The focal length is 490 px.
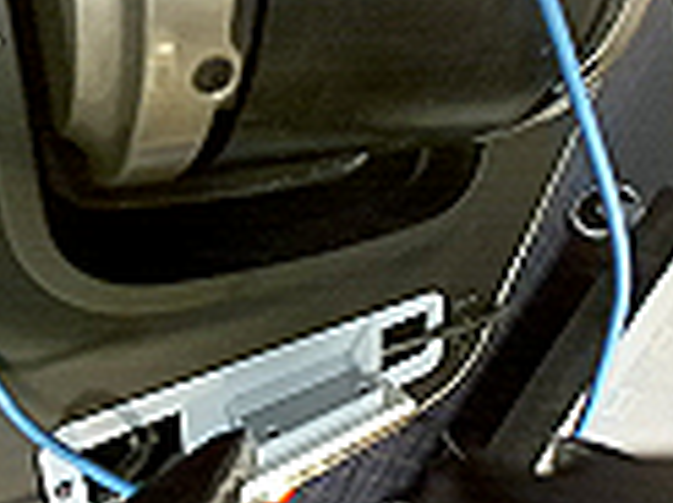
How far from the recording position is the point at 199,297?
16.4 cm

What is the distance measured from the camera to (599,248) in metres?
1.074

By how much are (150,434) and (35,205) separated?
0.350 feet

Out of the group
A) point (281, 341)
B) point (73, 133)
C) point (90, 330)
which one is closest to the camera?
point (73, 133)

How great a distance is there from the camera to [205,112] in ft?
0.317

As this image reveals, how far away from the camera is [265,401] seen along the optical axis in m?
0.218

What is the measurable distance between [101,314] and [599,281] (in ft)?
3.181

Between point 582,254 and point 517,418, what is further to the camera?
point 582,254

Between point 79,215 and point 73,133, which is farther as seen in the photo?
point 79,215

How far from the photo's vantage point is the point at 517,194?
30.8 cm

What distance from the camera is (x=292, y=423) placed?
0.209 m

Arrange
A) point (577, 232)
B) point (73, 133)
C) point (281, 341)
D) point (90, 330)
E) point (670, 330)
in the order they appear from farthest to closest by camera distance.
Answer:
point (577, 232)
point (670, 330)
point (281, 341)
point (90, 330)
point (73, 133)

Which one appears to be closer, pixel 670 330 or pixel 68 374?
pixel 68 374

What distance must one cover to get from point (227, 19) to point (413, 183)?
18.1cm

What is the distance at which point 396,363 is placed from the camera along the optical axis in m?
0.277

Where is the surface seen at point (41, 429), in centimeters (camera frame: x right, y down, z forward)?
(-9.1, 5.5, 14.4)

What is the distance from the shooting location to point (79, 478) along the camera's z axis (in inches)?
6.87

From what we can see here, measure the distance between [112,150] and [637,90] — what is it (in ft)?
4.162

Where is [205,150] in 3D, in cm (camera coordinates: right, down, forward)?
(-3.1, -2.4, 11.6)

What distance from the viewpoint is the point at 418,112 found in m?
0.138

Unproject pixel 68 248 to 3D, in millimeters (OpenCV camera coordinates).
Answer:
(-83, -1, 146)

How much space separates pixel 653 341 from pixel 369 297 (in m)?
0.809

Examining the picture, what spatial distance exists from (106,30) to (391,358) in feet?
0.736
